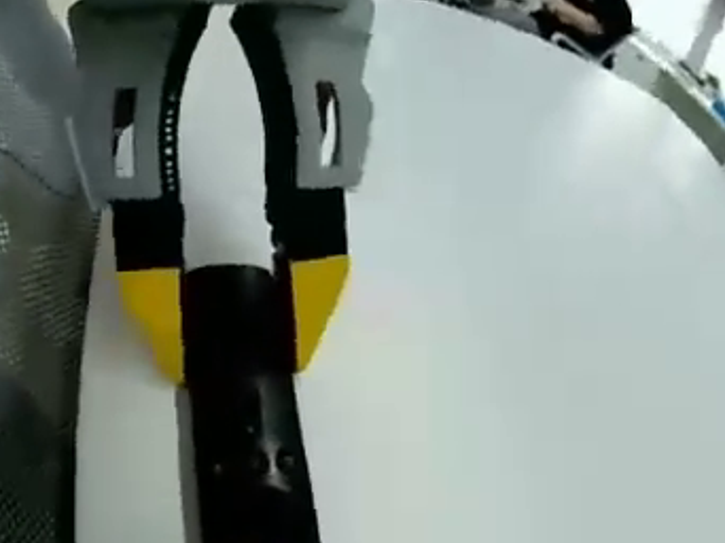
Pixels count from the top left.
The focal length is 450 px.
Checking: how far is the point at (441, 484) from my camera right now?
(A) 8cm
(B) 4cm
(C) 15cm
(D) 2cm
(C) 15cm
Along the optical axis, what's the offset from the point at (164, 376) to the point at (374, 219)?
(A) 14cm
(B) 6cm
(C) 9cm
(C) 9cm
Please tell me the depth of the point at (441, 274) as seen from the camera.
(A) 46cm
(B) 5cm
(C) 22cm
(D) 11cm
(C) 22cm
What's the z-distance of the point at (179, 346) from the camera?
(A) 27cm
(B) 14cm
(B) 14cm
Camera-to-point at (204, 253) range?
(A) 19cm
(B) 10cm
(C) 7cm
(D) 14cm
(A) 19cm
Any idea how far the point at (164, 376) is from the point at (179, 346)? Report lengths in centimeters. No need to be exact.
2cm
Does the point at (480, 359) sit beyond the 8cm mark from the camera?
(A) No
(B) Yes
(B) Yes
